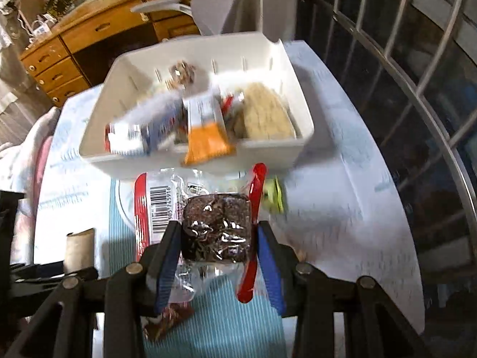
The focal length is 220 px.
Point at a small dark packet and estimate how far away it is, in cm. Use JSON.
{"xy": [216, 232], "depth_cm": 10.9}
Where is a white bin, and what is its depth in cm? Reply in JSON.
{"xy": [232, 61], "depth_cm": 42.0}
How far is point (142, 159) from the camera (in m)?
0.28
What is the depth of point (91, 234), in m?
0.25
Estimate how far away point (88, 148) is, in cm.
28.9
